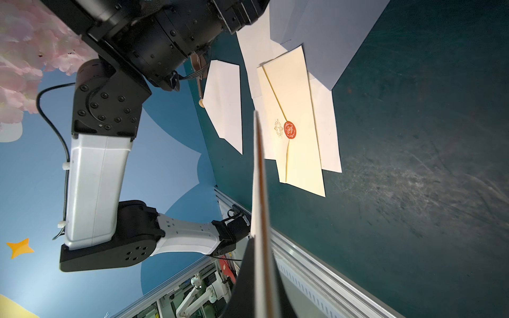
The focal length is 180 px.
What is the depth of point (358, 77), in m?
0.201
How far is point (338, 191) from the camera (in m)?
0.267
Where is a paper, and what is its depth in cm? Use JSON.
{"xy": [221, 95], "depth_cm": 49.6}
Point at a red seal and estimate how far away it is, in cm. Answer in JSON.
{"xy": [290, 131], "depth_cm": 31.2}
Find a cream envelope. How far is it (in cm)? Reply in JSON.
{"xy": [283, 78], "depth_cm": 29.0}
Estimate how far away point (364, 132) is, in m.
0.212
